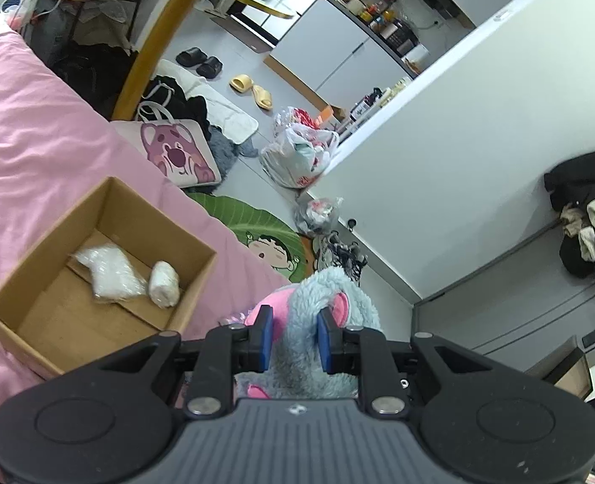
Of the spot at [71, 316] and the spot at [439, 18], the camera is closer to the spot at [71, 316].
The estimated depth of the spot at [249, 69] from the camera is 1.95m.
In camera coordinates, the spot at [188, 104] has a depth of 1.14m.
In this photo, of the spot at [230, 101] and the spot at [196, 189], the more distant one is the spot at [230, 101].
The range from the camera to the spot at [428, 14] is 1.95m.
